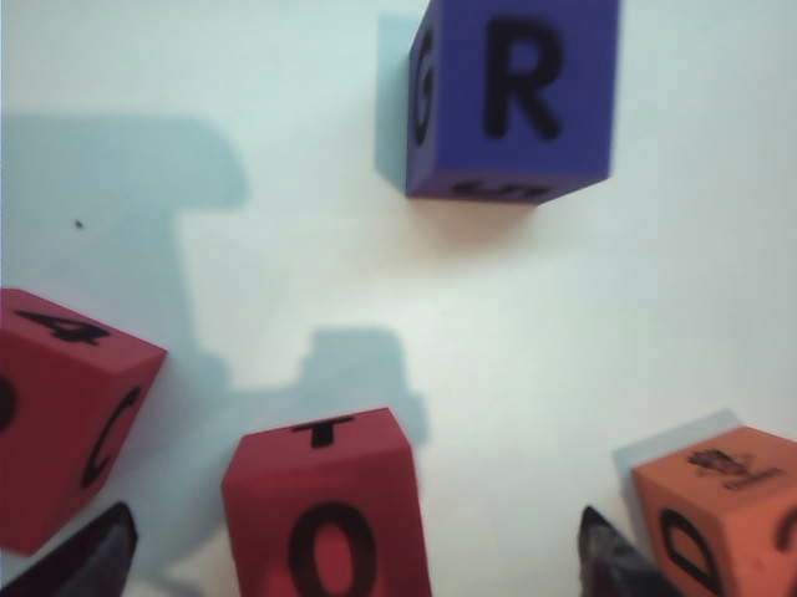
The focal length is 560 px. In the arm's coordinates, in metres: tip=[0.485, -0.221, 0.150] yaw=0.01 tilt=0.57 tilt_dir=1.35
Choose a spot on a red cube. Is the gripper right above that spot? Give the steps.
Red cube: at (321, 509)
Going straight down, the gripper lands at: (342, 449)
Offset right in the picture ≈ -0.005 m
Offset up in the picture ≈ -0.015 m
Picture right, in the arm's axes = (cos(yaw), sin(yaw)) = (cos(0.01), sin(0.01)) = (1.000, 0.010)
Picture up, in the arm's axes = (-sin(yaw), cos(yaw)) = (-0.010, 1.000)
Move = offset right · picture right + offset up · picture up = -0.005 · (1.000, 0.010) + (-0.015) · (-0.010, 1.000) = (-0.005, -0.015) m
New position = tip + move = (0.485, -0.221) + (-0.005, -0.015) = (0.480, -0.236) m
Length of the move = √((-0.005)² + (-0.015)²) = 0.016 m
Lined up (within 0.02 m)? 0.016 < 0.02, so yes
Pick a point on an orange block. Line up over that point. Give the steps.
Orange block: at (717, 498)
Going straight down, the gripper lands at: (342, 449)
Offset right in the picture ≈ 0.120 m
Offset up in the picture ≈ -0.018 m
Picture right, in the arm's axes = (cos(yaw), sin(yaw)) = (cos(0.01), sin(0.01)) = (1.000, 0.010)
Picture up, in the arm's axes = (-sin(yaw), cos(yaw)) = (-0.010, 1.000)
Move = offset right · picture right + offset up · picture up = 0.120 · (1.000, 0.010) + (-0.018) · (-0.010, 1.000) = (0.120, -0.017) m
New position = tip + move = (0.485, -0.221) + (0.120, -0.017) = (0.605, -0.238) m
Length of the move = √(0.120² + (-0.017)²) = 0.121 m
Lined up to begin with (within 0.02 m)? 0.121 ≥ 0.02, so no
